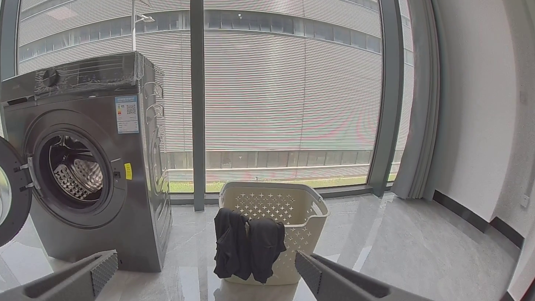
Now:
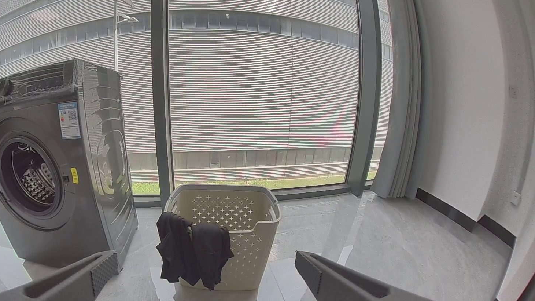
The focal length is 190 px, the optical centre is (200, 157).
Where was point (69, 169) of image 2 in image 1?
[122, 164]
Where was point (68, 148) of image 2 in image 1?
[123, 143]
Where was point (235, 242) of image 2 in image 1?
[287, 237]
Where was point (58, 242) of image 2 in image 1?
[98, 240]
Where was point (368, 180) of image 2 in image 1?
[389, 182]
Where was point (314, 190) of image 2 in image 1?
[339, 190]
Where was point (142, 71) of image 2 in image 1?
[178, 69]
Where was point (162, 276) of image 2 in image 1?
[215, 271]
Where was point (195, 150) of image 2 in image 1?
[228, 149]
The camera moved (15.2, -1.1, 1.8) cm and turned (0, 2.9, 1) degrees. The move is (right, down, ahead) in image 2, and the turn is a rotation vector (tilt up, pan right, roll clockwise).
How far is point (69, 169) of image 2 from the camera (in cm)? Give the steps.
Same point in image 1: (122, 164)
Lens distortion: too large to triangulate
Depth ≈ 54.2 cm
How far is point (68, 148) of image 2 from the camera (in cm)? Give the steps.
Same point in image 1: (123, 143)
Lens distortion: too large to triangulate
Depth ≈ 52.0 cm
